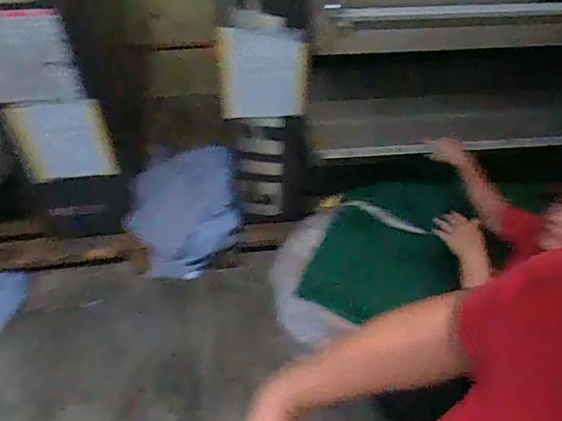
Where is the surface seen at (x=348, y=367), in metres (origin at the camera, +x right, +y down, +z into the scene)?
(0.068, 0.158, 0.448)

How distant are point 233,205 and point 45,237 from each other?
0.694 meters

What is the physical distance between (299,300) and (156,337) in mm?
568

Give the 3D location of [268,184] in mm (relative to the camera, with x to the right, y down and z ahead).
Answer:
(-48, -97, 1667)

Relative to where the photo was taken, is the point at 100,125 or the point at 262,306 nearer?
the point at 100,125

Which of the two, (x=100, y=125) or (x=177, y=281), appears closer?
(x=100, y=125)

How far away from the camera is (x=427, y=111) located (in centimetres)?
163.3

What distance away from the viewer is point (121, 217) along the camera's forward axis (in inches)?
65.81

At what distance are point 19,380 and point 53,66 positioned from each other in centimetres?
101.3

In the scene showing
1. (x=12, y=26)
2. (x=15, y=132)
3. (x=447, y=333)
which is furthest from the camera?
(x=15, y=132)

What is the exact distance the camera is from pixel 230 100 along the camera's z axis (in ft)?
4.662

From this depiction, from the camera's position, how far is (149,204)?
1.682 metres

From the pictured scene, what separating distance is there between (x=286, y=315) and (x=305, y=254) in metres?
0.250

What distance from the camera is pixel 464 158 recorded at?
146.7cm

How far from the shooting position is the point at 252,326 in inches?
65.21

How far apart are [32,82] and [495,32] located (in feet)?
4.274

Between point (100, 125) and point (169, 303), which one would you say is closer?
point (100, 125)

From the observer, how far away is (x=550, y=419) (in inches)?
9.91

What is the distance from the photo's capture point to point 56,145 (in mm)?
1450

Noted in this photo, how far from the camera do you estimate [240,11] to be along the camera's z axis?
1262 millimetres

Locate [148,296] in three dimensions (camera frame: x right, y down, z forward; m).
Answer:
(-0.498, 0.321, 1.677)

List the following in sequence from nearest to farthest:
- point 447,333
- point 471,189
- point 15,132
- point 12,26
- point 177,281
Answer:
point 447,333 → point 12,26 → point 15,132 → point 471,189 → point 177,281

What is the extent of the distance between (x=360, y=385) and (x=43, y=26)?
118.5cm
